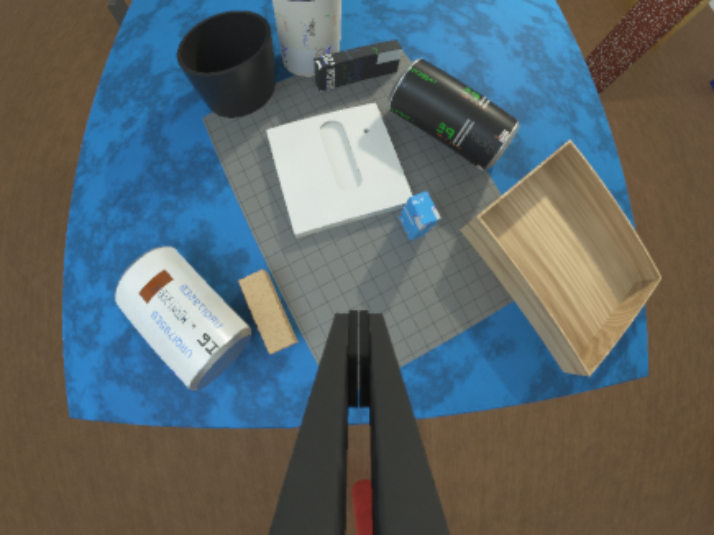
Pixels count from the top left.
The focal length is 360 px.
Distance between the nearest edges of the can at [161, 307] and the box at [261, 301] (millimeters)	6 mm
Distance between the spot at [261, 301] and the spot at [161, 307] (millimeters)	87 mm
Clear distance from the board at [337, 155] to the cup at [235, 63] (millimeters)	36 mm
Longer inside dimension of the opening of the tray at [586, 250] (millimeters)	186 mm
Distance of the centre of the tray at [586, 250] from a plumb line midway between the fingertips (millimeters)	249 mm
